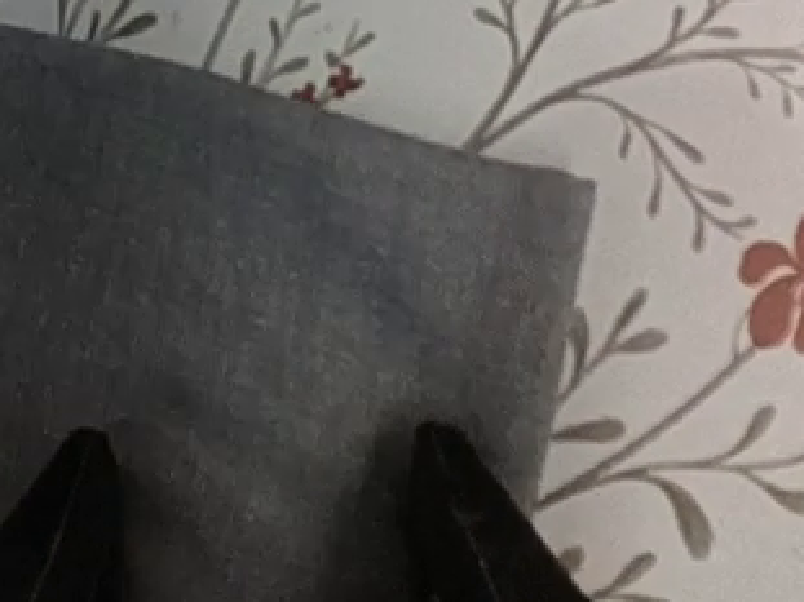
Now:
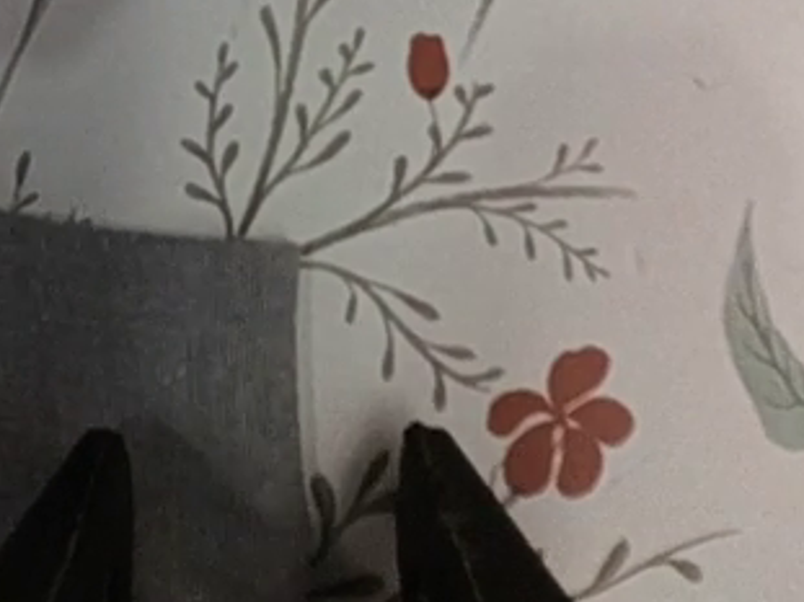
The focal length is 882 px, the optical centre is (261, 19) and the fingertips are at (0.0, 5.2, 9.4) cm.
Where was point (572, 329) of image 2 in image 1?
out of view
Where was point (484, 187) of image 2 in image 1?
[750, 45]
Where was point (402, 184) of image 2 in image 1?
[678, 32]
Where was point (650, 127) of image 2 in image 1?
out of view
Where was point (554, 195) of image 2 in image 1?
out of view
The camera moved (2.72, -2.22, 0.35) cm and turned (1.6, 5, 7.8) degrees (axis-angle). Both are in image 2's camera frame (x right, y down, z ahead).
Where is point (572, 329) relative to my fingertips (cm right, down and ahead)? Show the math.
Same point in image 1: out of view, so can't triangulate
Depth by eye ~ 9.7 cm
Right of the camera ~ 3.7 cm
Down from the camera ~ 3.7 cm
Offset = (right, down, depth) - fingertips = (3.7, 3.7, 9.7) - (0.0, 5.2, 9.4) = (3.7, -1.5, 0.3) cm
Between the fingers? maybe
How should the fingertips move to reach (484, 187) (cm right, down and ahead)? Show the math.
Same point in image 1: (750, 45)
Lens distortion: large, but it mostly cancels out here
With the camera's turn undone = (750, 45) rotated by (-1.6, -5, -7.8) degrees = (655, 9)
Parallax in y = 9 - 187 = -178 px
Pixels from centre = 9 - 19 = -10 px
Depth = (focal length * move down - pixels from centre * move ahead) / parallax = (882 * (-2.22) - (-10) * 0.35) / (-178) = (-1958.04 - (-3.5)) / (-178) = -1954.54 / (-178) = 11.0 cm
Right of the camera ~ 2.9 cm
Down from the camera ~ 2.2 cm
Offset = (right, down, depth) - fingertips = (2.9, 2.2, 11.0) - (0.0, 5.2, 9.4) = (2.9, -3.0, 1.6) cm
Between the fingers? no
